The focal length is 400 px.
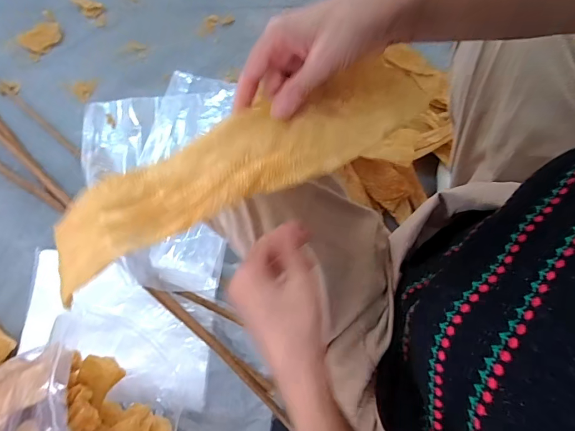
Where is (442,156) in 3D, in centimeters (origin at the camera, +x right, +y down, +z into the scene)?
(31.6, -12.1, 81.2)

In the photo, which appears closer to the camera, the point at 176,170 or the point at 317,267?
the point at 176,170

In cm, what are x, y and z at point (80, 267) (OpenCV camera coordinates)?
(-15.4, 3.9, 29.7)

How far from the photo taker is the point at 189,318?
73.8 centimetres

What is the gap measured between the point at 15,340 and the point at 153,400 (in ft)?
0.949

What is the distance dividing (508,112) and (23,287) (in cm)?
88.5

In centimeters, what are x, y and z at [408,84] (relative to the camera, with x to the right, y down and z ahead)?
(10.2, -11.0, 33.6)

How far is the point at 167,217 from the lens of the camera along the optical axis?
31.3cm

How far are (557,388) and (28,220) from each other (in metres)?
0.914

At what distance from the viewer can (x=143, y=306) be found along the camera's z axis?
29.79 inches

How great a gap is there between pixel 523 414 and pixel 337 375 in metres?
0.242

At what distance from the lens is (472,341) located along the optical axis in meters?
0.243

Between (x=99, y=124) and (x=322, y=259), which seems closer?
(x=322, y=259)

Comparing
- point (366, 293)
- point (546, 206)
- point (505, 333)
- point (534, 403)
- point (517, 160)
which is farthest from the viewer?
point (517, 160)

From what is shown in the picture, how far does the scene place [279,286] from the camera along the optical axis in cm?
30.1

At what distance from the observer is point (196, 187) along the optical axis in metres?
0.316

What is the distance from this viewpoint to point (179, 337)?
750 millimetres

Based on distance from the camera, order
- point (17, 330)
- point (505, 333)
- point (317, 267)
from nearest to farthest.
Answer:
point (505, 333)
point (317, 267)
point (17, 330)

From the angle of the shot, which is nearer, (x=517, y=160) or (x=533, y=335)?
(x=533, y=335)

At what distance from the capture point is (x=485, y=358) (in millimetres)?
231

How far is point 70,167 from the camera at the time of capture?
83.8 cm

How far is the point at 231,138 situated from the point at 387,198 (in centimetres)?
53.0

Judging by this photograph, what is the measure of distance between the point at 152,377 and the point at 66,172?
452 mm
